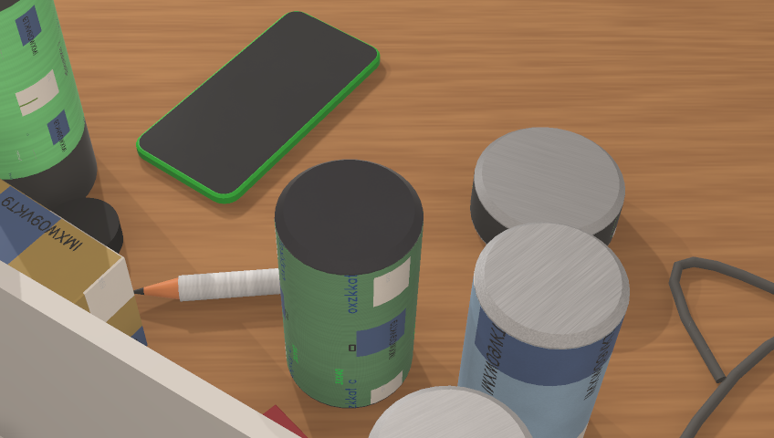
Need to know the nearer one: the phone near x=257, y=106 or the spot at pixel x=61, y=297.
the spot at pixel x=61, y=297
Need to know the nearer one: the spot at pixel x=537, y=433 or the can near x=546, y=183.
the spot at pixel x=537, y=433
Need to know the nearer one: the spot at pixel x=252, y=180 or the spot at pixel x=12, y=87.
the spot at pixel x=12, y=87
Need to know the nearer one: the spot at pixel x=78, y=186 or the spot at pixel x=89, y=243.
the spot at pixel x=89, y=243
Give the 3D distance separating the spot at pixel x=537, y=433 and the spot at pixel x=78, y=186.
0.302 meters
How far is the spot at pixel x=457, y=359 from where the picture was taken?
0.577 meters
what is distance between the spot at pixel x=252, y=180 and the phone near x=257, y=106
0.060 meters
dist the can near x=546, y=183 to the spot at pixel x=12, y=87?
0.287 meters
